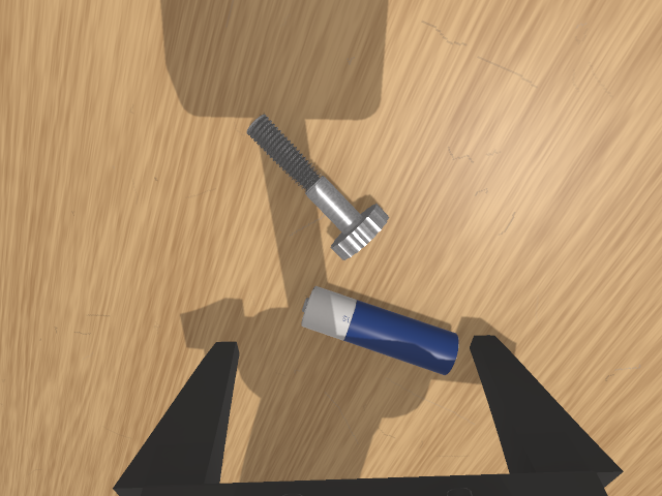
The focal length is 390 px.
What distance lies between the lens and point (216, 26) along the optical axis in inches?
4.50

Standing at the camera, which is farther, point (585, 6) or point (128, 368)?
point (128, 368)

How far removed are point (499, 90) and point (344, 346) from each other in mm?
97

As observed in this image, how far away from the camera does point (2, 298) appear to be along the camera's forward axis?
0.533 feet

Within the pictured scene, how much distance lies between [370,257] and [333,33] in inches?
2.68

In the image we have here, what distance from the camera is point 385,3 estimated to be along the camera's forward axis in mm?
105

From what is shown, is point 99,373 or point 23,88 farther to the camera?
point 99,373

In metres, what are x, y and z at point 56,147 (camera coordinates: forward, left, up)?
(0.136, 0.096, 0.035)

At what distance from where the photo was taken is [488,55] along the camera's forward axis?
105mm

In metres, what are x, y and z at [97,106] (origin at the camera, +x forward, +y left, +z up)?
(0.128, 0.077, 0.046)

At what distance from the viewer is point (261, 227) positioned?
0.133 metres

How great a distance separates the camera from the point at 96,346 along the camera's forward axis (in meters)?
0.163

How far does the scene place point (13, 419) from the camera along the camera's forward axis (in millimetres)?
187

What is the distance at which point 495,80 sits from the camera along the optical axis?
107 mm

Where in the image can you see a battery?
[381,331]

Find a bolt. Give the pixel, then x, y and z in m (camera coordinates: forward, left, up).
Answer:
[320, 191], at (0.112, 0.003, 0.016)

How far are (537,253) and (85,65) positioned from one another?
0.154m

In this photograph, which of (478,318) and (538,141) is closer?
(538,141)

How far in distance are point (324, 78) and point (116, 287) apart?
0.111 m
